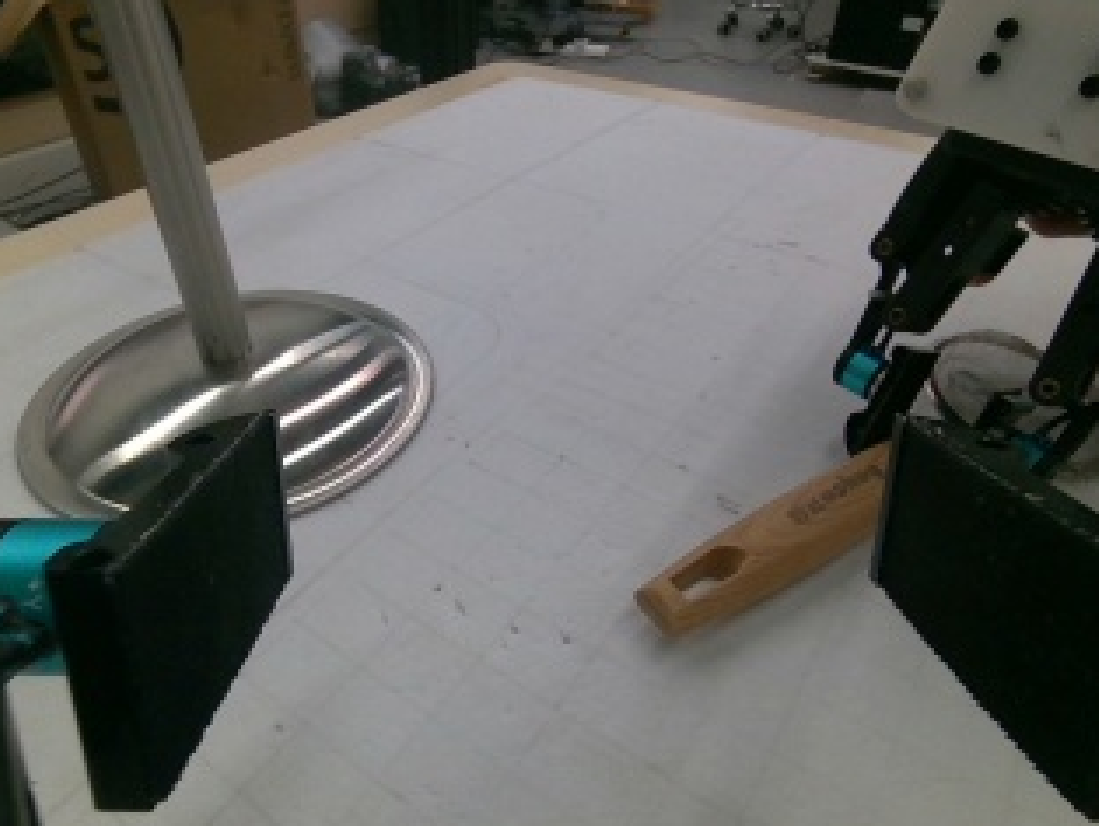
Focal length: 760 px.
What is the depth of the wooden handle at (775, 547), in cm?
20.7
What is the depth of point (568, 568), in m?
0.23
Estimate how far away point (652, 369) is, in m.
0.30
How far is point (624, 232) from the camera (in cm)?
40.3
